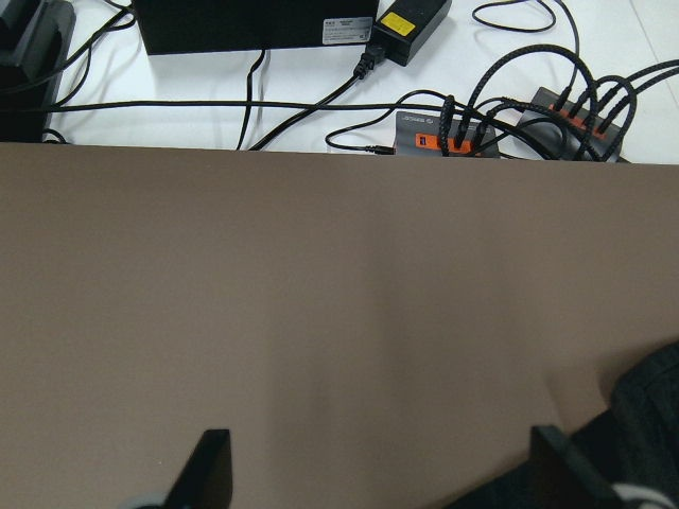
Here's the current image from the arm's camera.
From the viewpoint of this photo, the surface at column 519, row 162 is 38.0 centimeters away.
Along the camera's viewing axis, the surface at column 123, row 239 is 32.0 centimeters out.
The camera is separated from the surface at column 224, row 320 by 30.0 centimeters.
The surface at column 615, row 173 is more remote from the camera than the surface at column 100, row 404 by 11.6 centimeters.
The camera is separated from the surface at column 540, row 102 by 47.9 centimeters.
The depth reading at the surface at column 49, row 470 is 25.0 centimeters.
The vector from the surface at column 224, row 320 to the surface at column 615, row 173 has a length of 31.5 centimeters.
